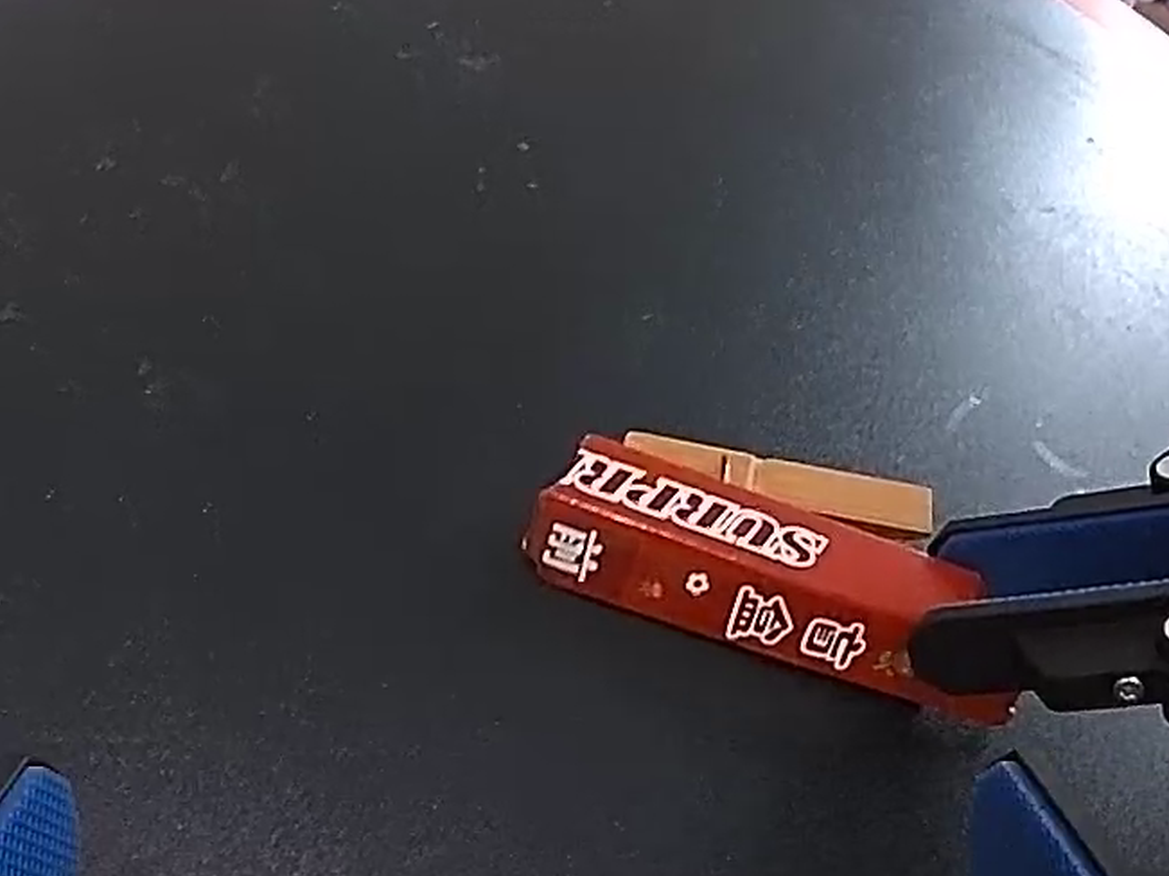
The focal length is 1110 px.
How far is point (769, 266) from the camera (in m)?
0.257
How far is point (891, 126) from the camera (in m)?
0.311
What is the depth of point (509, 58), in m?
0.296
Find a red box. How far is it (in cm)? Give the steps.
Position in the image: (814, 595)
Edges: (755, 652), (805, 512)
Size in the image = sqrt((805 - 755)**2 + (652 - 512)**2) = 149 px
Real size ~ 2.6 cm
Depth = focal length * real size / size in the image = 1110 * 2.6 / 149 = 19.4 cm
